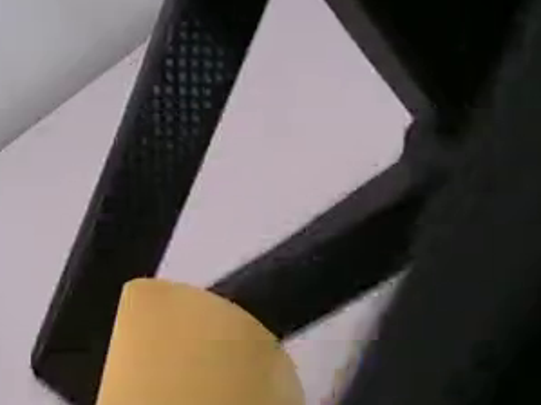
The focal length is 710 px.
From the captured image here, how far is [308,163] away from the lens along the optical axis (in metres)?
0.393

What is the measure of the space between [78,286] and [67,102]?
1.296ft

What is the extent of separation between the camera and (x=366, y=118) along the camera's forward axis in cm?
41.5

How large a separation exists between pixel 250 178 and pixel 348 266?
28.8cm

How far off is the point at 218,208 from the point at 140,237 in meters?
0.288

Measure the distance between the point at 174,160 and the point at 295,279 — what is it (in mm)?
26

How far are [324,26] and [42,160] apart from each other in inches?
8.07

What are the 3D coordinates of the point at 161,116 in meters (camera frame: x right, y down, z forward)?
(-0.013, -0.010, 0.087)

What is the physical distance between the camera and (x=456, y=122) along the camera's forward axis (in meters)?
0.104

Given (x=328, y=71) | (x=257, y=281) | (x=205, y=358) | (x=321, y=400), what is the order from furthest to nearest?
1. (x=328, y=71)
2. (x=321, y=400)
3. (x=257, y=281)
4. (x=205, y=358)

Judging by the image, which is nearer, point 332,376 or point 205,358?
point 205,358

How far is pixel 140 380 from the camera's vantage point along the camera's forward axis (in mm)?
66

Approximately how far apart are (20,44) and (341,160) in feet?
0.693

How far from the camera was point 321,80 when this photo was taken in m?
0.445

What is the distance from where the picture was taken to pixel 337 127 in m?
0.412

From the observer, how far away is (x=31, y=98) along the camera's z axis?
1.517ft

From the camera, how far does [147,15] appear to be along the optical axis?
51.5 centimetres

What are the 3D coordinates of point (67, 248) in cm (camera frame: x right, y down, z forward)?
(-10.6, 2.4, 36.6)

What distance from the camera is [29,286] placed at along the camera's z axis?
1.153ft

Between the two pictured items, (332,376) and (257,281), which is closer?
(257,281)

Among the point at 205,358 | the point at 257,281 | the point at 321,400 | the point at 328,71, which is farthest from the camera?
the point at 328,71

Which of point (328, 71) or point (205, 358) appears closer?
point (205, 358)

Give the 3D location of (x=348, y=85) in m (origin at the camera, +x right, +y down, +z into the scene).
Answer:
(0.046, -0.069, 0.438)
